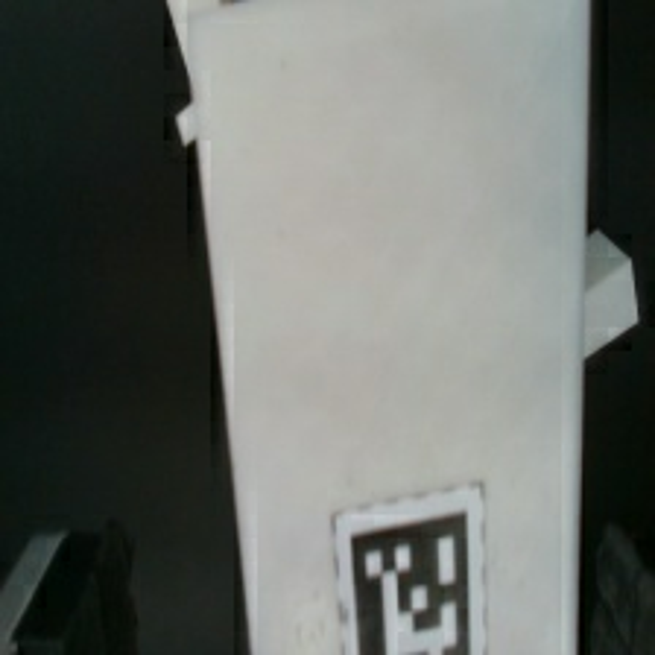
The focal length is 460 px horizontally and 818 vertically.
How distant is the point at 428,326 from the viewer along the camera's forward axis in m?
0.072

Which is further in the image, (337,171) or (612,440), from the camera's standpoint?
(612,440)

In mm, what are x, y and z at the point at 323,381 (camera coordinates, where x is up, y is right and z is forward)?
(-5, -1, 73)

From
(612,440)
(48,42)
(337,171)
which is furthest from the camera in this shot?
(612,440)

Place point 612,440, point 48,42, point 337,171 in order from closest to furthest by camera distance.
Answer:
point 337,171
point 48,42
point 612,440

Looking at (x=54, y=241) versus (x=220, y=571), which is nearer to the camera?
(x=54, y=241)

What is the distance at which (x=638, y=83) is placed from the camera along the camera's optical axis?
233 millimetres

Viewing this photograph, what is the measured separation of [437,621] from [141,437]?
0.223 metres

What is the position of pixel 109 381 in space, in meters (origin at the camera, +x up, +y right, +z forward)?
(-0.018, -0.123, 0.256)

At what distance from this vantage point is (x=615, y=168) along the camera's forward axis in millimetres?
242

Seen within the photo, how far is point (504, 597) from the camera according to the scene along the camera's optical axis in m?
0.080

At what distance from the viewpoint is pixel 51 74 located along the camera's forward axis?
8.71 inches

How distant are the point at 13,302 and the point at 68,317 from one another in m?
0.028

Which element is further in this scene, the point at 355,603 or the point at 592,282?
the point at 592,282

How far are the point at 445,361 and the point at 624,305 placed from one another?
7.89 inches

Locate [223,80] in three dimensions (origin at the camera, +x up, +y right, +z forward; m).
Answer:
(0.019, -0.015, 0.065)

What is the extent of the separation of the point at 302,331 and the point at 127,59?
19.0 centimetres

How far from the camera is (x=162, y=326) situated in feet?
0.818

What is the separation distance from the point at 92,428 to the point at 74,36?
119 mm

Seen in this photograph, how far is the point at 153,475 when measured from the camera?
0.269 m

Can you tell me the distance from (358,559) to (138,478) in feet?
0.742

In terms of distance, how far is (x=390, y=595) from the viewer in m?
0.079

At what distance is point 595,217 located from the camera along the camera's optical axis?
0.248 meters
